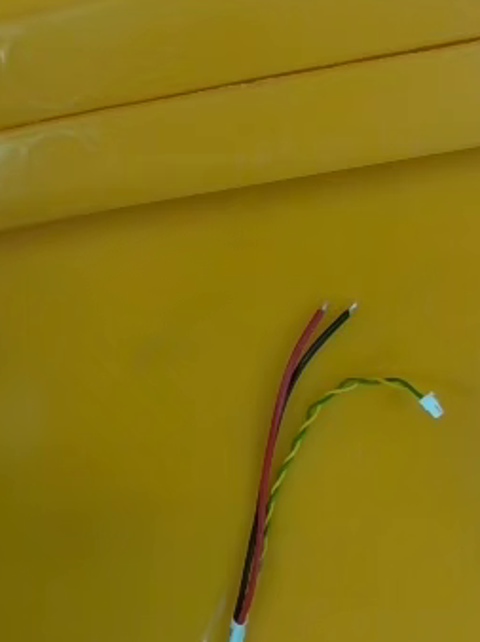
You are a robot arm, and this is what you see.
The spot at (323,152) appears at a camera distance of 0.12 metres.
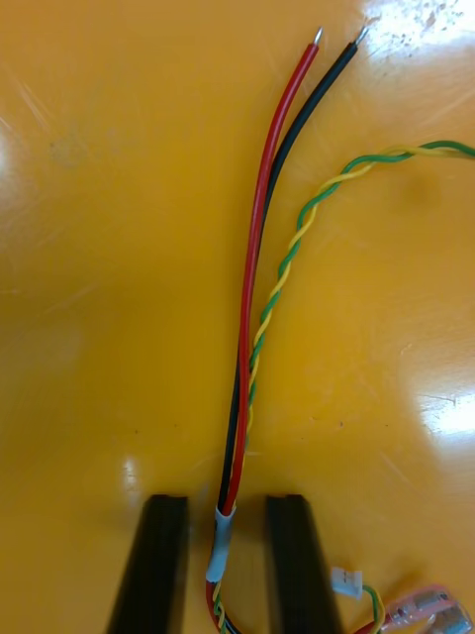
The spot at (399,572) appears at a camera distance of 0.11 metres.
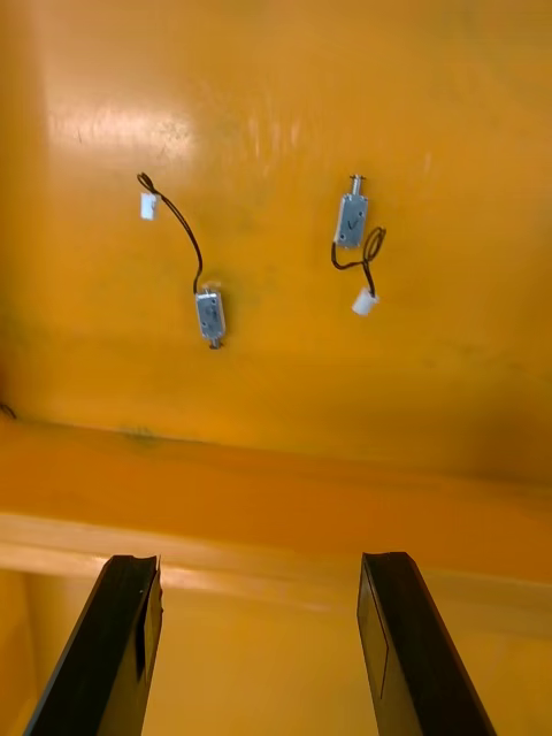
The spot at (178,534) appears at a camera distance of 0.18 metres.
